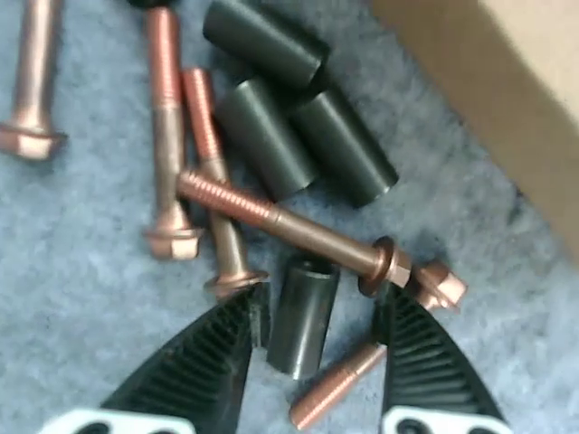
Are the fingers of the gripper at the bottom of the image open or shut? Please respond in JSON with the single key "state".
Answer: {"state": "open"}
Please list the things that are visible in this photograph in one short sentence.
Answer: The photograph shows several copper-coloured bolts, several black cylinders, a tan object at the upper right, and the dark fingers of a gripper on a mottled grey surface.
Give me the depth of the dark sleeve seen at [303, 316]. Report lengths in centimetres. Answer in a sentence.
Answer: The depth of the dark sleeve seen at [303, 316] is 12.4 centimeters.
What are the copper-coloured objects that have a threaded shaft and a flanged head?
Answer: They are bolts.
Estimate, in the real 3D scene, the distance from point [395, 354] to the long bolt seen at [289, 227]. Report lengths in centimetres. Answer in a sentence.
Answer: The 3D distance between point [395, 354] and the long bolt seen at [289, 227] comes to 4.7 centimeters.
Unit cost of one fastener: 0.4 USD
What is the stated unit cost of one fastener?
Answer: 0.4 USD
